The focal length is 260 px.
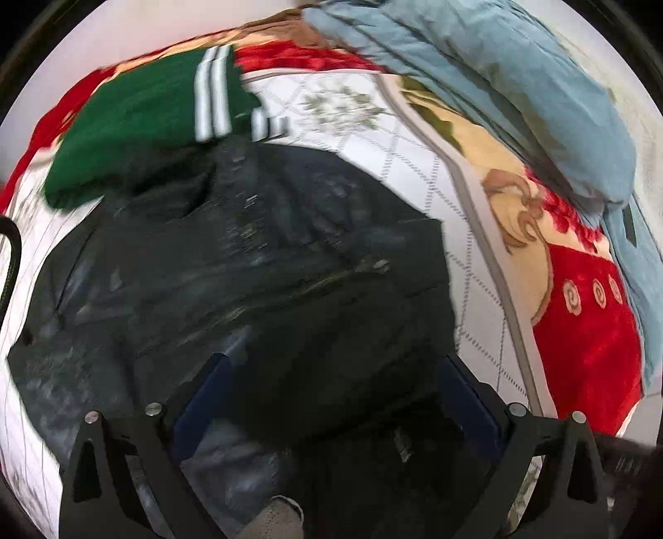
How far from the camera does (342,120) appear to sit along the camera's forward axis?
309 mm

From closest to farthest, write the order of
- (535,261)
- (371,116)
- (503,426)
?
(503,426)
(535,261)
(371,116)

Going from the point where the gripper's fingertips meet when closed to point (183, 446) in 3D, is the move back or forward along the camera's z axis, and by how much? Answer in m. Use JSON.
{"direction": "back", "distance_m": 0.074}

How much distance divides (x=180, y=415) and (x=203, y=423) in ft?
0.05

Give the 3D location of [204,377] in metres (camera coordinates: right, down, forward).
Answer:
(-0.049, 0.037, 0.083)

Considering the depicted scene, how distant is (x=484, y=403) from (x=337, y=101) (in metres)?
0.42

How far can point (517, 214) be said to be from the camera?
0.28 meters

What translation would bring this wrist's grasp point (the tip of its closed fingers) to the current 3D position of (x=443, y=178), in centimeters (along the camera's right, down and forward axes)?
(13.8, -16.1, 14.7)

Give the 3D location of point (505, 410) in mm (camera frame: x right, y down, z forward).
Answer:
(56, 42, 61)

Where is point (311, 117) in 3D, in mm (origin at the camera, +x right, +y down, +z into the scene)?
(-30, -229, 307)

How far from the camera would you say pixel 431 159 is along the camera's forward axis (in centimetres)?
29.0

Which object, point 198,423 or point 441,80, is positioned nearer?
point 198,423

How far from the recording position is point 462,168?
0.919ft

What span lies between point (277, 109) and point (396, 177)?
0.21 meters

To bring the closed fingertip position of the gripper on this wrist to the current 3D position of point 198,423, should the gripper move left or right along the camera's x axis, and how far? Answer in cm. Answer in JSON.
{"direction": "left", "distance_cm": 4.7}

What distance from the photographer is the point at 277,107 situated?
31.2 centimetres

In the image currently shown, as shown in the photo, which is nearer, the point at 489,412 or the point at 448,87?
the point at 489,412

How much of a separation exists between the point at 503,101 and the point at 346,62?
1.068ft

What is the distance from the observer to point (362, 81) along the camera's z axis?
0.37 metres

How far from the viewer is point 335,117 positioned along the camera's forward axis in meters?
0.31

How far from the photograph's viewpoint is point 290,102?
0.32 metres

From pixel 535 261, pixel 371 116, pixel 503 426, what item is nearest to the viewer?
pixel 503 426

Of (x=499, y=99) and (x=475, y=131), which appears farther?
(x=475, y=131)

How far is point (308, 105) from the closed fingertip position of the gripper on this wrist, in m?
0.36

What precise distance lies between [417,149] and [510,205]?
0.15 meters

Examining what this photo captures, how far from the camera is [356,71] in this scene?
38.7 centimetres

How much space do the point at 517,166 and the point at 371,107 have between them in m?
0.27
